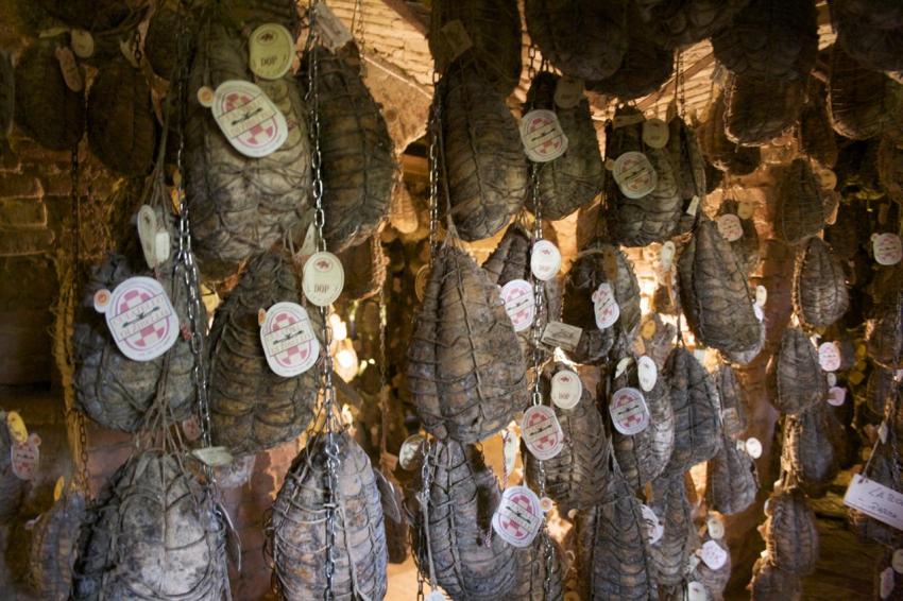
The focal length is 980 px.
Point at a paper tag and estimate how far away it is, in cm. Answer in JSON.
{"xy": [140, 319], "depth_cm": 109.5}
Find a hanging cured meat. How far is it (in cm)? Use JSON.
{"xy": [234, 176], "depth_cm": 109.6}
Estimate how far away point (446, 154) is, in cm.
132.9
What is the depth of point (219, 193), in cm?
109.6
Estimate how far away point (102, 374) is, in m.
1.10
